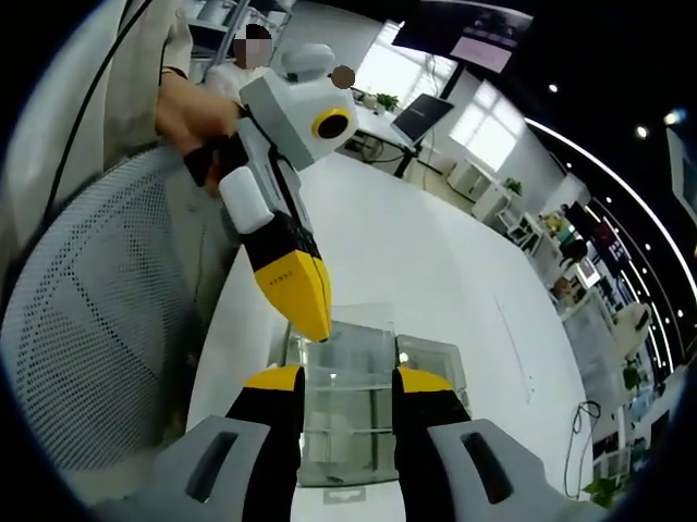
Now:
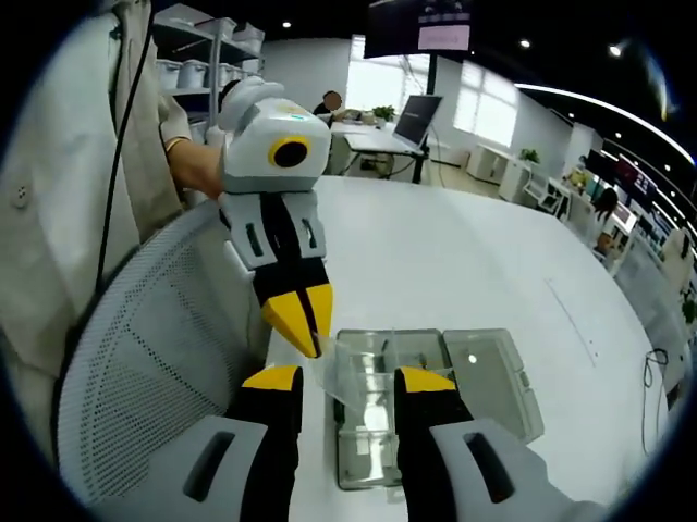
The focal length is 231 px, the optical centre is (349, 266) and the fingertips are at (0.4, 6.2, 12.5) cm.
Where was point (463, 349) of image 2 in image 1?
[412, 356]
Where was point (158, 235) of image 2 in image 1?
[125, 164]
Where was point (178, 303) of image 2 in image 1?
[126, 249]
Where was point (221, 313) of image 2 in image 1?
[172, 267]
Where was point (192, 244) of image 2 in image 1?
[158, 182]
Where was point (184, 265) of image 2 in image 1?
[144, 205]
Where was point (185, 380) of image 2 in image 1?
[121, 339]
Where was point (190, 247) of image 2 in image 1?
[155, 185]
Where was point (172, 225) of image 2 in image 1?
[143, 156]
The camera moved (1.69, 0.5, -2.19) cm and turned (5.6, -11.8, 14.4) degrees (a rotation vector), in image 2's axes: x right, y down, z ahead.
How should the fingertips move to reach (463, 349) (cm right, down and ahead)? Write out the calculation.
Match in image 1: (412, 356)
Lens distortion: too large to triangulate
Depth by eye ≈ 23.9 cm
Right of the camera ≈ 13.6 cm
Down from the camera ≈ 10.0 cm
Offset = (right, down, depth) - fingertips = (13.6, 10.0, 23.9) - (0.4, 6.2, 12.5) = (13.2, 3.8, 11.4) cm
Between the fingers? no
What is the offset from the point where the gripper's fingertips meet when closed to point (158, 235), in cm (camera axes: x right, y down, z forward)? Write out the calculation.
Match in image 1: (125, 164)
Lens distortion: too large to triangulate
Depth by eye ≈ 17.1 cm
Right of the camera ≈ -19.2 cm
Down from the camera ≈ -3.1 cm
Offset = (right, down, depth) - fingertips = (-19.2, -3.1, 17.1) - (0.4, 6.2, 12.5) = (-19.6, -9.3, 4.6) cm
Between the fingers? no
